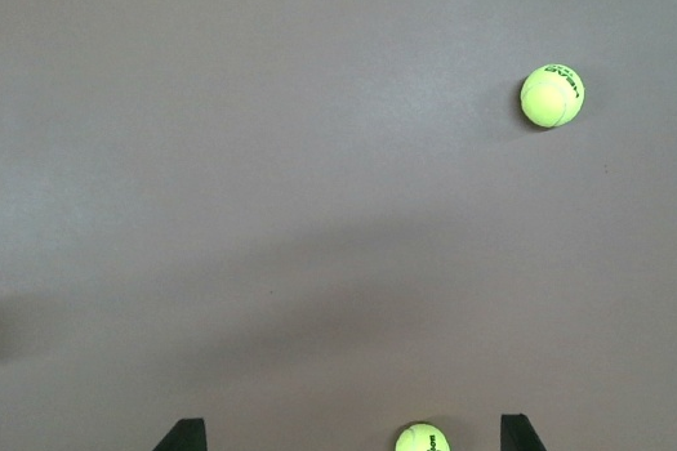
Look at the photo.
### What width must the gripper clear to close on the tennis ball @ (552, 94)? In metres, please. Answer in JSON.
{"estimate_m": 0.065}

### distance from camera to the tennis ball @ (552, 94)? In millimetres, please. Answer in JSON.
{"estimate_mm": 526}

